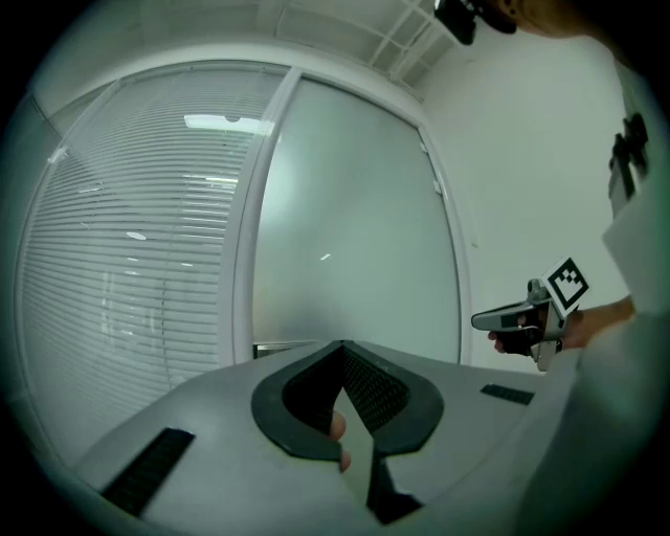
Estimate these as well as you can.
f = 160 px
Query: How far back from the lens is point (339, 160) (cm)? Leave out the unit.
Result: 50.1
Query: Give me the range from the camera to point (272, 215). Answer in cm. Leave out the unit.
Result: 38.7
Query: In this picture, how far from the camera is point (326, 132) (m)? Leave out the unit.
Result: 0.505
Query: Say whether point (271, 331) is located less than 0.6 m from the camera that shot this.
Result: yes
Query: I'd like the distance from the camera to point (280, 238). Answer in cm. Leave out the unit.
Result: 38.6
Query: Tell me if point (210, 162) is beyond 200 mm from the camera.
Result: yes
